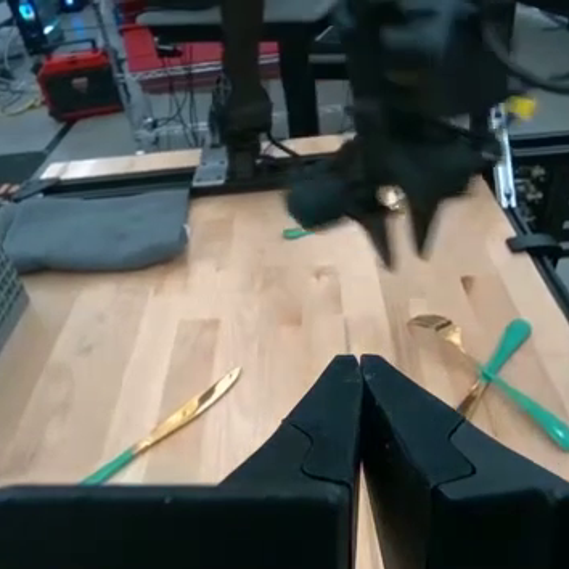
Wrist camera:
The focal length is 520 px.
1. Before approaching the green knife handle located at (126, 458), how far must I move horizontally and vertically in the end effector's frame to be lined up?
left: 173 millimetres, down: 241 millimetres
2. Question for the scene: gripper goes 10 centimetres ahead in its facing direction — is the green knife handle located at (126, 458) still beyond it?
yes
